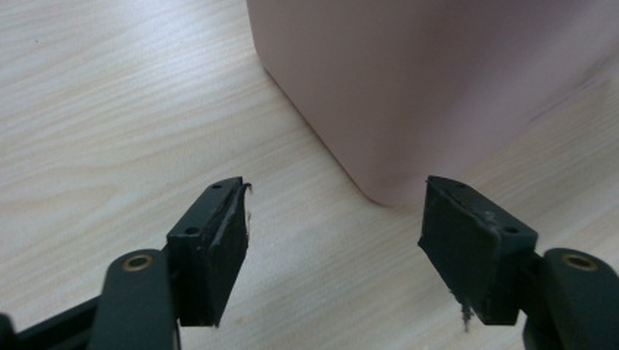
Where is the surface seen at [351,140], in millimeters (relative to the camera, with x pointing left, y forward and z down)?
(-19, 143, -15)

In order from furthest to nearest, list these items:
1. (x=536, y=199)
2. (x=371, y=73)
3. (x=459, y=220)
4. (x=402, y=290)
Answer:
(x=536, y=199) > (x=402, y=290) > (x=371, y=73) > (x=459, y=220)

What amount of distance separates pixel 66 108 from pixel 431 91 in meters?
0.21

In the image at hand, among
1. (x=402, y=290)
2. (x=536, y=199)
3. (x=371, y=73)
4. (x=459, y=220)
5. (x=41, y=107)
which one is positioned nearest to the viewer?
(x=459, y=220)

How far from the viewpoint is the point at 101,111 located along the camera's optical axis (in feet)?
0.63

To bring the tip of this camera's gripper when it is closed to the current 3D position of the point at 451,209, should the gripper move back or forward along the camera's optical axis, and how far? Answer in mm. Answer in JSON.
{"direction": "back", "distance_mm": 30}

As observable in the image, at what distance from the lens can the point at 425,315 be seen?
0.13 m

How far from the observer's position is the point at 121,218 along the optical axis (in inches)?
6.22

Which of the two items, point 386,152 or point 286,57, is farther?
point 286,57

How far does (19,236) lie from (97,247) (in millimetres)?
37

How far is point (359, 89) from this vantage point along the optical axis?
0.388 feet

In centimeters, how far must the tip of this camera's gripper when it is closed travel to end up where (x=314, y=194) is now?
4.9

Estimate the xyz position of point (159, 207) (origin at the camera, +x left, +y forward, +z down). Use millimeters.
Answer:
(76, 162, 17)

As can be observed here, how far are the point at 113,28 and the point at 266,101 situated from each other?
13.2 centimetres

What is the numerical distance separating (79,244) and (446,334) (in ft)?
0.56

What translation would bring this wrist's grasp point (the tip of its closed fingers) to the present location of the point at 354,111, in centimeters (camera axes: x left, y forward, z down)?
(-0.8, 1.7, -3.2)

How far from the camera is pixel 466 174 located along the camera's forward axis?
16.3cm

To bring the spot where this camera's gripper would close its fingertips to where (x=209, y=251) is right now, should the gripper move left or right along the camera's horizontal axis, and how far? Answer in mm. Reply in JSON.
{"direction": "left", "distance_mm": 33}

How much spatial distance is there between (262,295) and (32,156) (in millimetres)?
152

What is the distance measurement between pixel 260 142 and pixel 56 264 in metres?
0.12

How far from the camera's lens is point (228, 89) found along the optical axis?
7.87 inches

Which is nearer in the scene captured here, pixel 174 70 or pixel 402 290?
pixel 402 290

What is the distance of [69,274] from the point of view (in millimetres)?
146

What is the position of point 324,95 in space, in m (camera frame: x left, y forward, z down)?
(-0.008, 0.143, -0.036)

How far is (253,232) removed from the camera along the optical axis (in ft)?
0.49

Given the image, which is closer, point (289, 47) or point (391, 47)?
point (391, 47)

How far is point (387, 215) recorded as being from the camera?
0.15 meters
